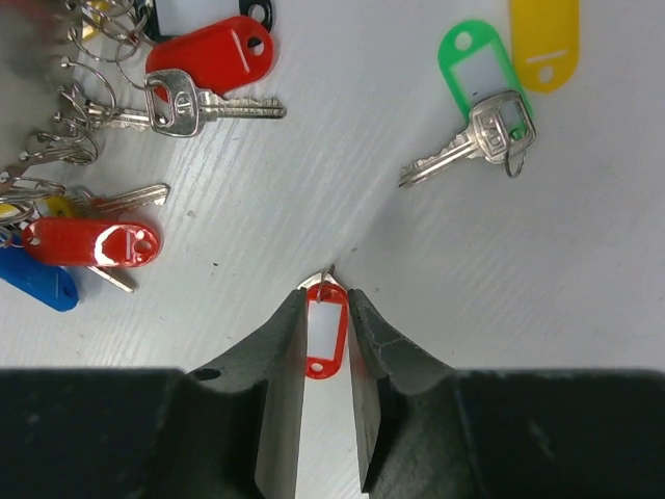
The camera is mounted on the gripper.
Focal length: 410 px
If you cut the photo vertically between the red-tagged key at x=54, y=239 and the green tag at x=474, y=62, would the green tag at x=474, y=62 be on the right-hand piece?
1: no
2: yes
2: yes

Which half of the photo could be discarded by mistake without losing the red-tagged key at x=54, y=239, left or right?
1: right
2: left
1: right

